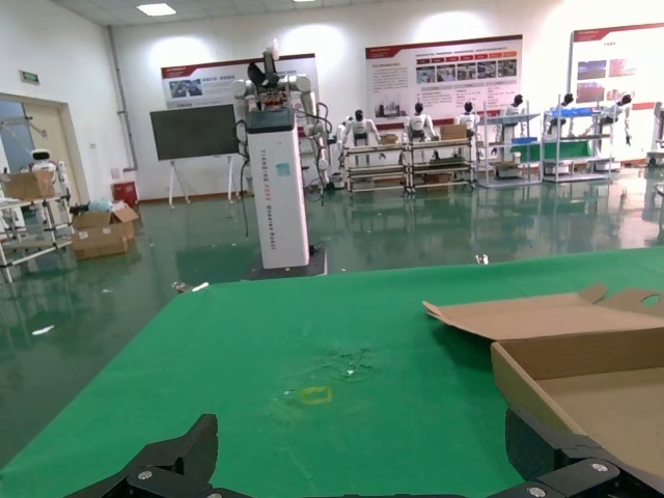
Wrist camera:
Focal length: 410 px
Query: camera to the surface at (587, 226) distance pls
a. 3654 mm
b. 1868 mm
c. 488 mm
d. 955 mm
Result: a.
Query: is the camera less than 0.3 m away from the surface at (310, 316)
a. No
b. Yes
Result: a.
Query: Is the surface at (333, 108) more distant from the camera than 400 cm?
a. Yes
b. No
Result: a.
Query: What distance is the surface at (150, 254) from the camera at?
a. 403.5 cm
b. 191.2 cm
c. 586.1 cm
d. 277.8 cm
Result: a.
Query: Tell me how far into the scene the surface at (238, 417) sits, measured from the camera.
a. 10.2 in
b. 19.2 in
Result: b.
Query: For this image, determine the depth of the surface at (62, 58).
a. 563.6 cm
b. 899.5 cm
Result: a.
